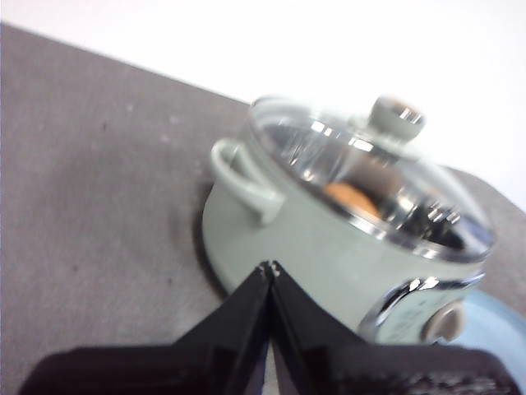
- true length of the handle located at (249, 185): 7.1 centimeters
